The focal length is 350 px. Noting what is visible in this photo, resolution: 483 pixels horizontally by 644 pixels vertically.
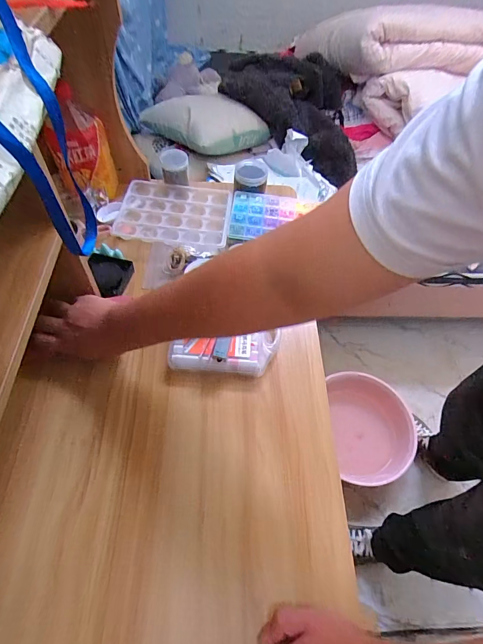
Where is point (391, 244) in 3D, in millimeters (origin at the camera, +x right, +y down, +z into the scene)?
(101, -52, 236)

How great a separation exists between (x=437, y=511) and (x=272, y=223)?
764 millimetres

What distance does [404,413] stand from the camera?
1194mm

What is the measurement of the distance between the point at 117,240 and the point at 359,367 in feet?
3.971

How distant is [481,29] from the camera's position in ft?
3.949

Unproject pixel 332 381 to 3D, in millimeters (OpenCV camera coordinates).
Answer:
(321, 211, 1236)

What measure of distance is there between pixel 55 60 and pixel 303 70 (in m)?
1.212

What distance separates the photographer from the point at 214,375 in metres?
0.531

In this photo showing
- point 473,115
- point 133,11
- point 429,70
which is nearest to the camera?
point 473,115

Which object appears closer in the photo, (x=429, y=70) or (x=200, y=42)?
(x=429, y=70)

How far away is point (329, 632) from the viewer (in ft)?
1.167

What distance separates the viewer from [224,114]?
3.699 feet

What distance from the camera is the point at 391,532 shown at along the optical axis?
3.019ft

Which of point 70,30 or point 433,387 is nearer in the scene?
point 70,30

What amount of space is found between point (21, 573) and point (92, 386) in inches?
8.84

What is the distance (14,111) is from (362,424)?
1.245m

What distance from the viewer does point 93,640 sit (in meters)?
0.395

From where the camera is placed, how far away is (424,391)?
130.2 cm

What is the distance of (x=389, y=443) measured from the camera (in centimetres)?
118.6

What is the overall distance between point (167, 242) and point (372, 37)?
1046 mm

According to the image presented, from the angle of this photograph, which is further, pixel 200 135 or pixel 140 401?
pixel 200 135

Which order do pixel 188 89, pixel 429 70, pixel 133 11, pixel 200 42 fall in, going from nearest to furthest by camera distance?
pixel 133 11 → pixel 429 70 → pixel 188 89 → pixel 200 42

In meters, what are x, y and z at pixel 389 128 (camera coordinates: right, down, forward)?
(0.518, -0.680, 1.226)
